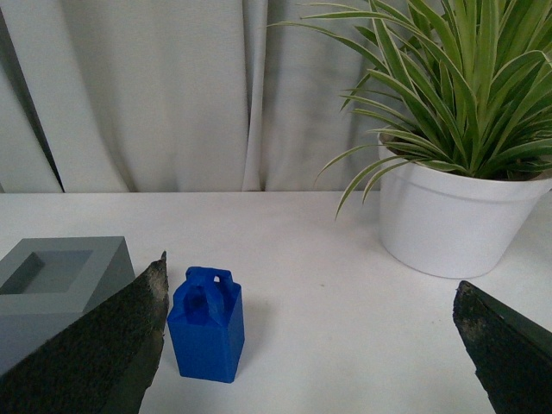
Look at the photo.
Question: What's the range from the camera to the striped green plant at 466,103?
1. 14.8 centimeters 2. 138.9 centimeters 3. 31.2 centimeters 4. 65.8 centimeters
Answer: 3

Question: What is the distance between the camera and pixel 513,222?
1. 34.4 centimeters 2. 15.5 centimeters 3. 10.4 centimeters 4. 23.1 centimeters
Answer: 1

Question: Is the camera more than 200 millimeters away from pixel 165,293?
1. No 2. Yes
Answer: 1

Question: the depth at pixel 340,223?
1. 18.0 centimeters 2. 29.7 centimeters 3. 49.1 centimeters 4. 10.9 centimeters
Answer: 3

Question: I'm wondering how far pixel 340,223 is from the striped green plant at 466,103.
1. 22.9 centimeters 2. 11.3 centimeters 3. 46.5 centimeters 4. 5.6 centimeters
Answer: 1

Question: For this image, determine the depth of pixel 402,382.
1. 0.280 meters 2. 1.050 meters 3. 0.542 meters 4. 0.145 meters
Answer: 1

